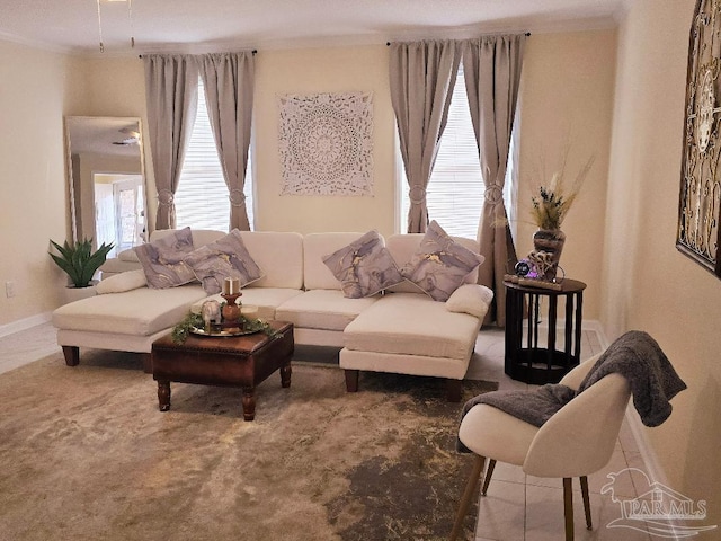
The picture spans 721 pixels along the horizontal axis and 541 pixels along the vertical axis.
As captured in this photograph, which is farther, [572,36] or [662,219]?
[572,36]

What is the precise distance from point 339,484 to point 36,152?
4440mm

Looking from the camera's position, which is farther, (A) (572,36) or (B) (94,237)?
(B) (94,237)

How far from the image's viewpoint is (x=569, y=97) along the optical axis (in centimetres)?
532

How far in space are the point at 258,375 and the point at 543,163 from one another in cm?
306

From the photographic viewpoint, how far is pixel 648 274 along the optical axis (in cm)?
330

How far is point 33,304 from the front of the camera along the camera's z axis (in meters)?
5.81

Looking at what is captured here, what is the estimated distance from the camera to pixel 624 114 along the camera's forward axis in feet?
14.7

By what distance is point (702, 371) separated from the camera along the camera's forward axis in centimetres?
225

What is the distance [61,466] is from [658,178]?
311 centimetres

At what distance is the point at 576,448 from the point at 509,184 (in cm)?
365

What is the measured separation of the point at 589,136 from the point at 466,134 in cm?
98

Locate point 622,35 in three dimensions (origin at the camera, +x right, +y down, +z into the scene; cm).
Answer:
(189, -169, 480)

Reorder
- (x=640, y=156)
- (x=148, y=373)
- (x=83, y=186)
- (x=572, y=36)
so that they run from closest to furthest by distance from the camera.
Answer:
(x=640, y=156), (x=148, y=373), (x=572, y=36), (x=83, y=186)

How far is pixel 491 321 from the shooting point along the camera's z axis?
18.4ft

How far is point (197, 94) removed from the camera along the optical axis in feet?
20.1

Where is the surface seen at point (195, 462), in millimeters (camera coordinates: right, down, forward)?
(-771, 897, 3115)

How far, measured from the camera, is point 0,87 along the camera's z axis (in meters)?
5.36

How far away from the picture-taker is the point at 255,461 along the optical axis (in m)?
3.12

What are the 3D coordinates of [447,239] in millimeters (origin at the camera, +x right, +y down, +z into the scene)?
(619, -220, 4730)

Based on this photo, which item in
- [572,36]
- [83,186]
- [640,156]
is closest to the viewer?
[640,156]

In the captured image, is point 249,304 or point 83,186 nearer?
point 249,304

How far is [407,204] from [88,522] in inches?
153
